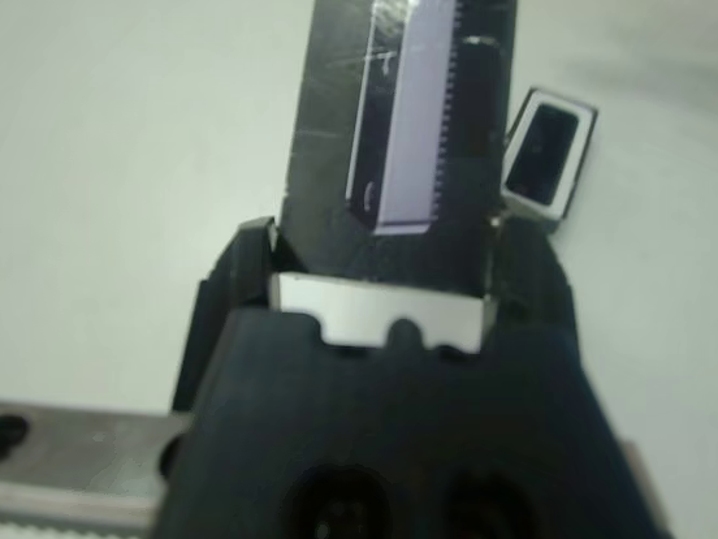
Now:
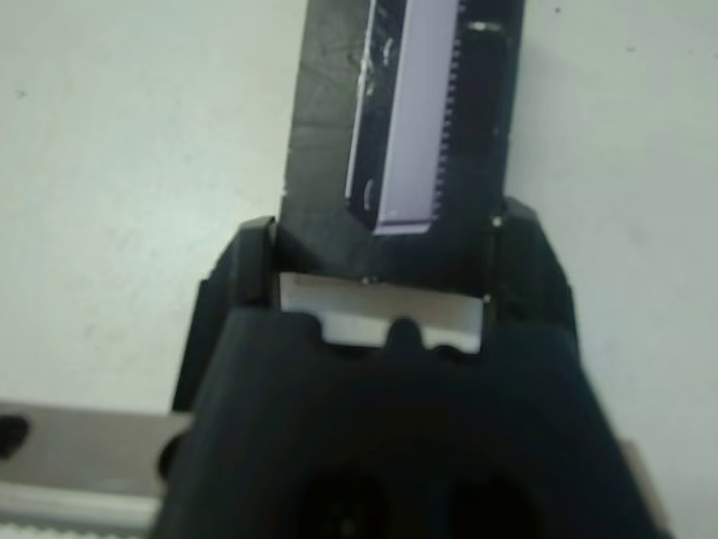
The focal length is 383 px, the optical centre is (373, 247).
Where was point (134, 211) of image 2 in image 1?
hidden
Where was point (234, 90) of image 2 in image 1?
hidden
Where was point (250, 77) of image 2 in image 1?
hidden
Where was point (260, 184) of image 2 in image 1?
hidden
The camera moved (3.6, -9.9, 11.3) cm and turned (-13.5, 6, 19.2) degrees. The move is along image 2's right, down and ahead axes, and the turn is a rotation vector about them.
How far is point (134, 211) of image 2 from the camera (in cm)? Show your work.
In image 1: hidden, so can't triangulate
Depth by eye: about 13.2 cm
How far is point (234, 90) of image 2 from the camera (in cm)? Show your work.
In image 1: hidden, so can't triangulate
Depth by eye: about 14.7 cm
